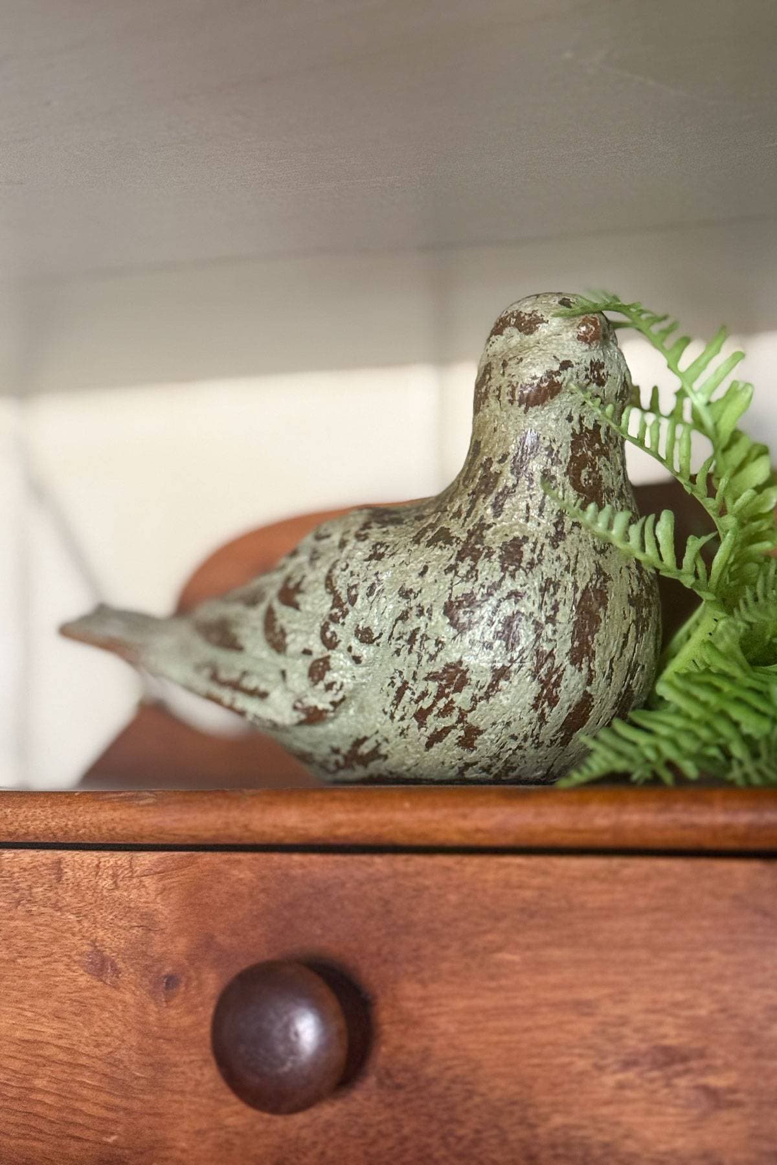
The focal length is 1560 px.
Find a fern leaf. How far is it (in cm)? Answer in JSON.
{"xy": [644, 541], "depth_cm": 41.5}
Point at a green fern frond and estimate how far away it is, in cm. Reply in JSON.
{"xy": [671, 351], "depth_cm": 41.1}
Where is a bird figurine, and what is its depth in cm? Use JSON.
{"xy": [444, 597], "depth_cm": 41.5}
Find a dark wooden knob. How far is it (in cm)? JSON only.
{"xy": [280, 1037], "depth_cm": 33.2}
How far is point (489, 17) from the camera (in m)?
0.423
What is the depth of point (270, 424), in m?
0.603
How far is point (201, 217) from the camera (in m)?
0.535
